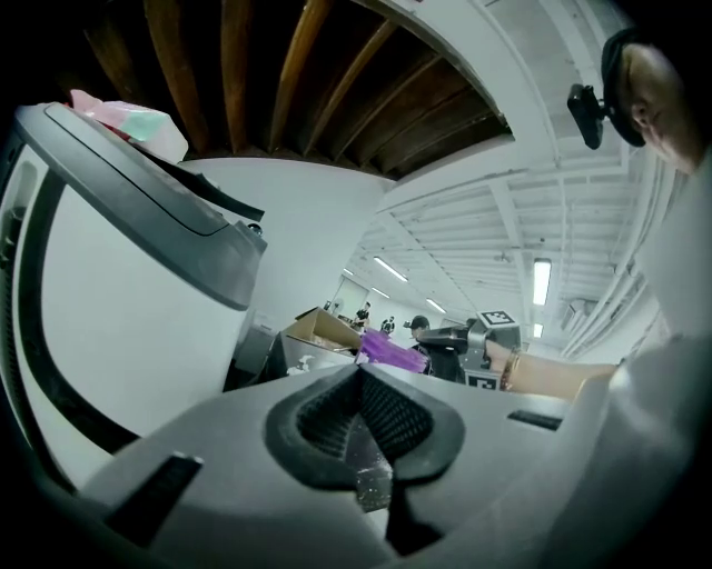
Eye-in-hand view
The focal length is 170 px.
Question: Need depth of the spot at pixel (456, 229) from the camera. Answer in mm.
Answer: 2114

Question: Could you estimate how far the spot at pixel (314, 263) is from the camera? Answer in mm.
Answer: 1467

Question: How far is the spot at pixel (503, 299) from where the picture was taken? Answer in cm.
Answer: 300.6

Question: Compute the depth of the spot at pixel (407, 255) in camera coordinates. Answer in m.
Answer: 3.541

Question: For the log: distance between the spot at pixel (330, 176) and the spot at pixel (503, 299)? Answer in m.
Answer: 4.048

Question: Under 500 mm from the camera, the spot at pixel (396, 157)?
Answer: no

